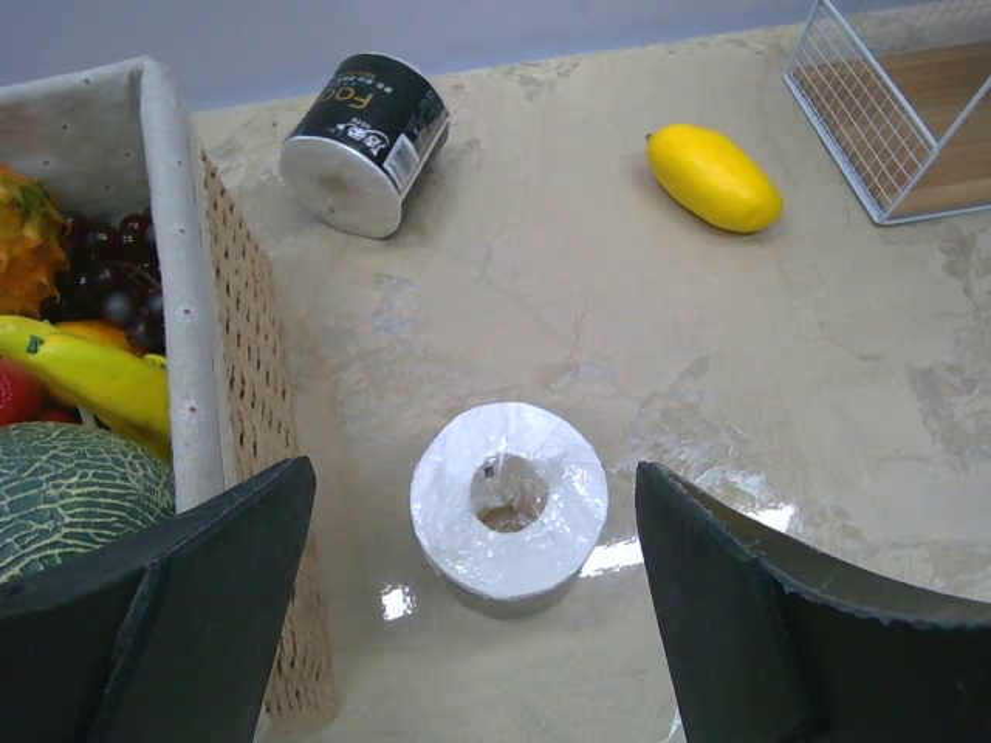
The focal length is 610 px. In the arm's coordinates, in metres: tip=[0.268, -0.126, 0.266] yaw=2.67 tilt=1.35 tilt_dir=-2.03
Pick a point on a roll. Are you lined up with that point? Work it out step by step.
Roll: at (507, 488)
Spot straight below the gripper: (494, 586)
Offset right in the image ≈ 0.005 m
Offset up in the image ≈ 0.047 m
Image right, in the arm's axes = (cos(yaw), sin(yaw)) = (cos(2.67), sin(2.67)) = (-0.891, 0.454)
Image up, in the arm's axes = (-sin(yaw), cos(yaw)) = (-0.454, -0.891)
Move = offset right × image right + offset up × image up = 0.005 × (-0.891, 0.454) + 0.047 × (-0.454, -0.891) = (-0.026, -0.040) m
Target = tip + move = (0.268, -0.126) + (-0.026, -0.040) = (0.242, -0.166) m
Distance to move = √((-0.026)² + (-0.040)²) = 0.048 m
Lined up (within 0.02 m)? 0.048 ≥ 0.02, so no
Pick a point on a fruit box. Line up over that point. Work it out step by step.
Fruit box: at (109, 138)
Spot straight below the gripper: (494, 586)
Offset right in the image ≈ -0.233 m
Offset up in the image ≈ 0.248 m
Image right, in the arm's axes = (cos(yaw), sin(yaw)) = (cos(2.67), sin(2.67)) = (-0.891, 0.454)
Image up, in the arm's axes = (-sin(yaw), cos(yaw)) = (-0.454, -0.891)
Move = offset right × image right + offset up × image up = -0.233 × (-0.891, 0.454) + 0.248 × (-0.454, -0.891) = (0.095, -0.327) m
Target = tip + move = (0.268, -0.126) + (0.095, -0.327) = (0.363, -0.453) m
Distance to move = √(0.095² + (-0.327)²) = 0.341 m
Lined up before the move (within 0.02 m)? 0.341 ≥ 0.02, so no
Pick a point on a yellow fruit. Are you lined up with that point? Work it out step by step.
Yellow fruit: at (700, 166)
Spot straight below the gripper: (494, 586)
Offset right in the image ≈ 0.157 m
Offset up in the image ≈ 0.322 m
Image right, in the arm's axes = (cos(yaw), sin(yaw)) = (cos(2.67), sin(2.67)) = (-0.891, 0.454)
Image up, in the arm's axes = (-sin(yaw), cos(yaw)) = (-0.454, -0.891)
Move = offset right × image right + offset up × image up = 0.157 × (-0.891, 0.454) + 0.322 × (-0.454, -0.891) = (-0.286, -0.216) m
Target = tip + move = (0.268, -0.126) + (-0.286, -0.216) = (-0.018, -0.342) m
Distance to move = √((-0.286)² + (-0.216)²) = 0.358 m
Lined up (within 0.02 m)? 0.358 ≥ 0.02, so no
